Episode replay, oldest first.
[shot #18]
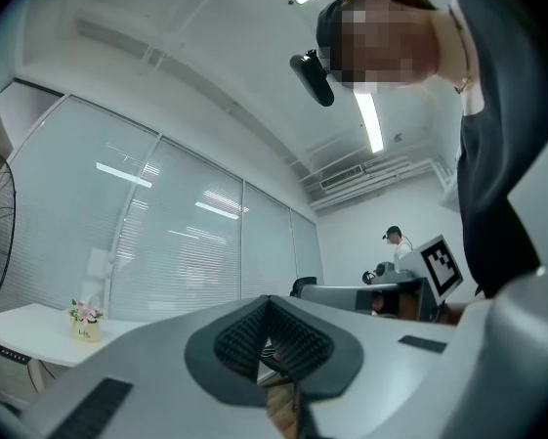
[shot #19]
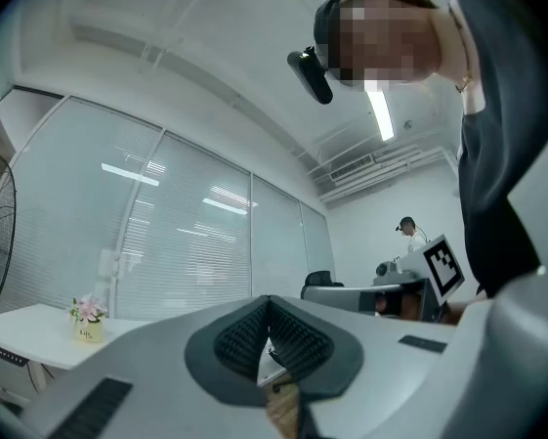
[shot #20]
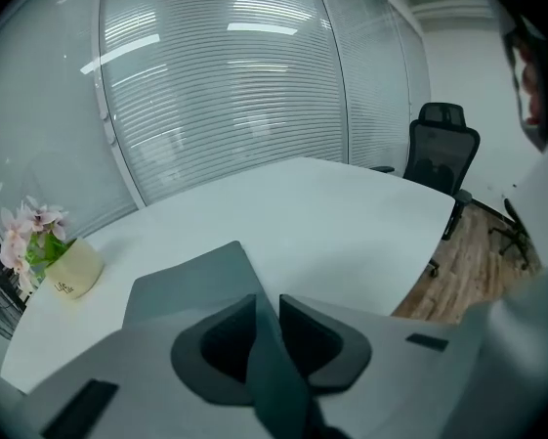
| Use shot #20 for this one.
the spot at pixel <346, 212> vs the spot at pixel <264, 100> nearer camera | The spot at pixel <346, 212>. |
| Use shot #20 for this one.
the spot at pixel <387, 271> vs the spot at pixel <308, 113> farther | The spot at pixel <308, 113>. |
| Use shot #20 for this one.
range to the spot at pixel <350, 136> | 0.70 m. |
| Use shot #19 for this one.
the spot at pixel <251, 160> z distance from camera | 1.70 m. |
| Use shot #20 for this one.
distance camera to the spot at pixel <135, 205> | 0.40 m. |
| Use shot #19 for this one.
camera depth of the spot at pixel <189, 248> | 0.92 m. |
